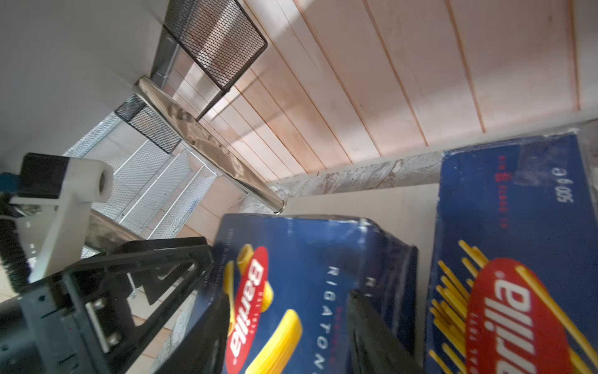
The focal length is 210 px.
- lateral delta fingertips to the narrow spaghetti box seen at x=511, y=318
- Estimate: 10.6 cm to the right.
